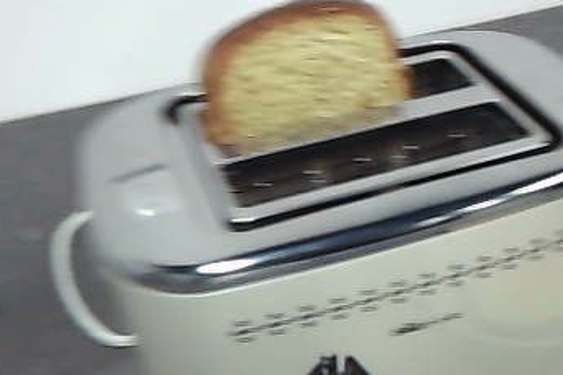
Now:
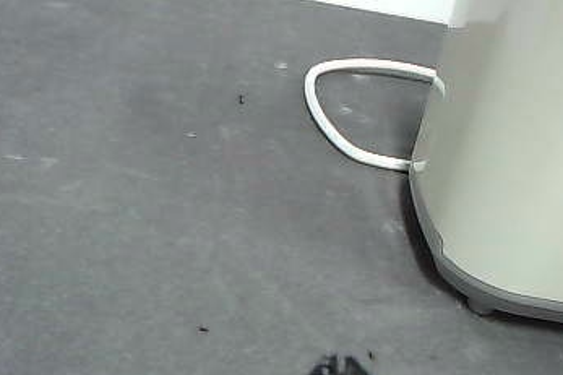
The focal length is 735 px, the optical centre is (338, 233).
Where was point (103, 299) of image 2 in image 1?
out of view
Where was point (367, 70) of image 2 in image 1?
hidden
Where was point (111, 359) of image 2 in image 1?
out of view
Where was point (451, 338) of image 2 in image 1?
out of view
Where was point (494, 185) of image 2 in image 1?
out of view
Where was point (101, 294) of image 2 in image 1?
out of view
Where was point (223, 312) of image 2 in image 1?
out of view
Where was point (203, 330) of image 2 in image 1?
out of view
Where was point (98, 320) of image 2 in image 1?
out of view
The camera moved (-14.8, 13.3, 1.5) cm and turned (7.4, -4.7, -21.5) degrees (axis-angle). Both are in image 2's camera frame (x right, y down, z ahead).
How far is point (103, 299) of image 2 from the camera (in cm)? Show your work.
In image 1: out of view, so can't triangulate
Depth ≈ 31.5 cm
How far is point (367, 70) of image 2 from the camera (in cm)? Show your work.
In image 1: hidden, so can't triangulate
Depth ≈ 62.0 cm
